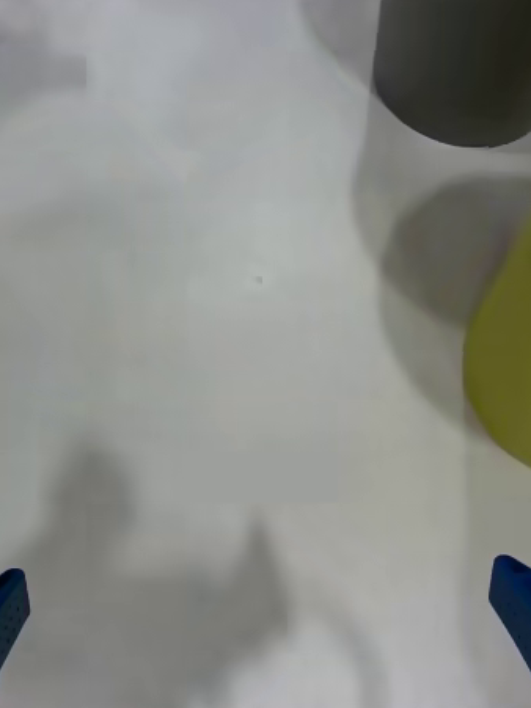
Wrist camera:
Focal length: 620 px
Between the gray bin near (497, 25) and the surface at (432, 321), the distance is 7.5 inches.
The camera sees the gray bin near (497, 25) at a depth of 16.2 inches.
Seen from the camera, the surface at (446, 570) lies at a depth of 14.9 inches.
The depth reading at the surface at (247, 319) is 17.3 inches.
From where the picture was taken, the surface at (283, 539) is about 15.0 inches away.
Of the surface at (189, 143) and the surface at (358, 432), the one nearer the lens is the surface at (358, 432).
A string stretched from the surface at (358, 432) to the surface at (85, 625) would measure 8.2 inches.
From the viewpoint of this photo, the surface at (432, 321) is 17.7 inches away.
